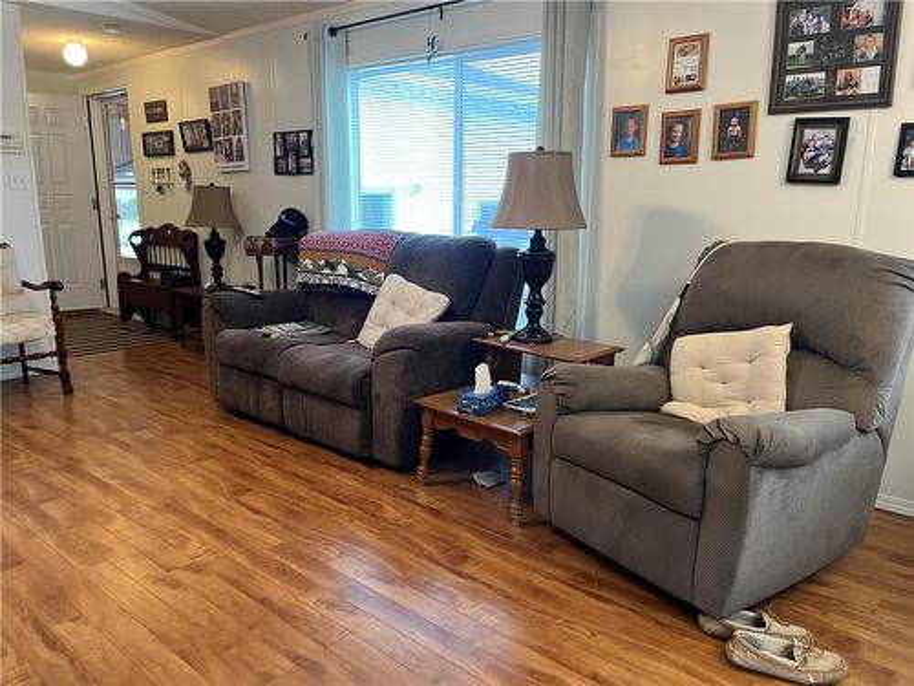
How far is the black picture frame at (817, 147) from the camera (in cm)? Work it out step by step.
Opposite edges: (817, 117), (817, 184)
True span ≈ 25.3 cm
Apparent span = 184 - 117 = 67 px
Focal length ≈ 670 px
Distance = focal length * true span / apparent span = 670 * 25.3 / 67 = 253.0 cm
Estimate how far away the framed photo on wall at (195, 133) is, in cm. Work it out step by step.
Opposite edges: (195, 119), (195, 153)
True span ≈ 27.5 cm
Apparent span = 153 - 119 = 34 px
Distance = focal length * true span / apparent span = 670 * 27.5 / 34 = 541.9 cm
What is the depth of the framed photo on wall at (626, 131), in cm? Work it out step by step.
Opposite edges: (629, 105), (629, 157)
True span ≈ 23.4 cm
Apparent span = 157 - 105 = 52 px
Distance = focal length * true span / apparent span = 670 * 23.4 / 52 = 301.5 cm
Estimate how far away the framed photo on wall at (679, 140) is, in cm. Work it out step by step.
Opposite edges: (679, 110), (679, 164)
True span ≈ 23.1 cm
Apparent span = 164 - 110 = 54 px
Distance = focal length * true span / apparent span = 670 * 23.1 / 54 = 286.6 cm
